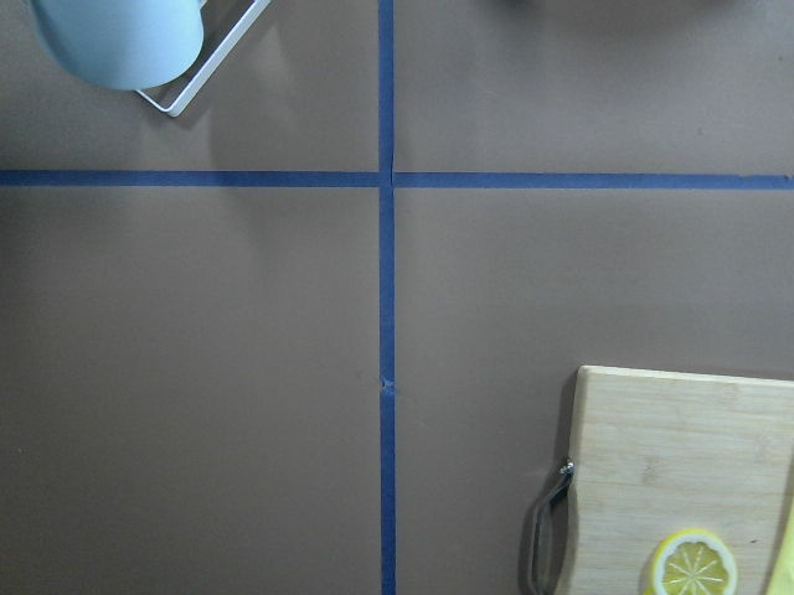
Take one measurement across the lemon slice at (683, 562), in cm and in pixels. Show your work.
True span ≈ 5.4 cm
Opposite edges: (653, 562), (735, 562)
Apparent span = 735 - 653 = 82 px
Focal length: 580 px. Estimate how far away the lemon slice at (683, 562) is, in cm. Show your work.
Depth = focal length * true span / apparent span = 580 * 5.4 / 82 = 38.2 cm
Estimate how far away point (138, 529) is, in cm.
37.9
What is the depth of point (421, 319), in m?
0.379
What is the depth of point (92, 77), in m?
0.263
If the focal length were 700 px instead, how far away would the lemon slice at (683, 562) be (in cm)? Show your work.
Depth = focal length * true span / apparent span = 700 * 5.4 / 82 = 46.1 cm
